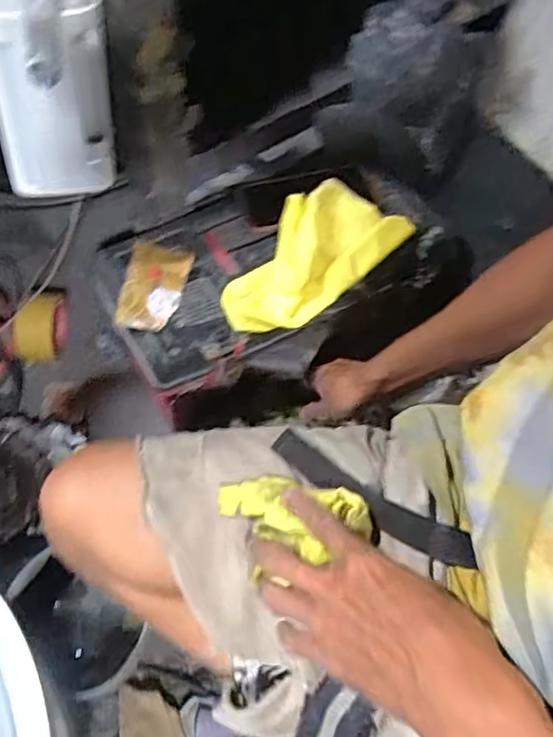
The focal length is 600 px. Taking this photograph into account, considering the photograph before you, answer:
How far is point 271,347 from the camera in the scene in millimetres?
690

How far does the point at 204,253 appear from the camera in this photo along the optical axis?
2.332 feet

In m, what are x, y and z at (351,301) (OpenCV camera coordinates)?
(0.081, -0.077, 0.723)

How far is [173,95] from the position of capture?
623 millimetres

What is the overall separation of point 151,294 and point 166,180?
0.147 metres

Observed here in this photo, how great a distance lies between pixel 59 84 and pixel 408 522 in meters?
0.444

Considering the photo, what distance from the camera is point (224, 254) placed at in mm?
717

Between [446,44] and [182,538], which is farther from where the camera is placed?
[446,44]

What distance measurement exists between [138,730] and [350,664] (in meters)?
0.387

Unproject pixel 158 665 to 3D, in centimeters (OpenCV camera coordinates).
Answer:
(-13.4, 33.6, 64.5)

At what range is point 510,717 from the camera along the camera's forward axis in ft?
0.951

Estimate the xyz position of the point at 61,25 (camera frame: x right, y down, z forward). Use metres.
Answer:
(-0.170, -0.267, 0.457)

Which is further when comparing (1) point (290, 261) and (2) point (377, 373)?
(1) point (290, 261)

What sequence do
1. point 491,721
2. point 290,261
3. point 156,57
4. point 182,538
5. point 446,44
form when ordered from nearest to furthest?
point 491,721 → point 182,538 → point 156,57 → point 290,261 → point 446,44

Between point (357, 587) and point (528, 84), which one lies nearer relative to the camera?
point (357, 587)

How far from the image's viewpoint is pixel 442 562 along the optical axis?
418mm

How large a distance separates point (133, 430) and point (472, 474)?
1.675ft

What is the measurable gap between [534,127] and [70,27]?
1.449ft

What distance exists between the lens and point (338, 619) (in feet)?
1.153

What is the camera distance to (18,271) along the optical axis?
0.869m

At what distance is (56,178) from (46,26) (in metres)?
0.130

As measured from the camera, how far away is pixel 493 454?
0.362m

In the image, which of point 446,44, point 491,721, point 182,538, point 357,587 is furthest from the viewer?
point 446,44
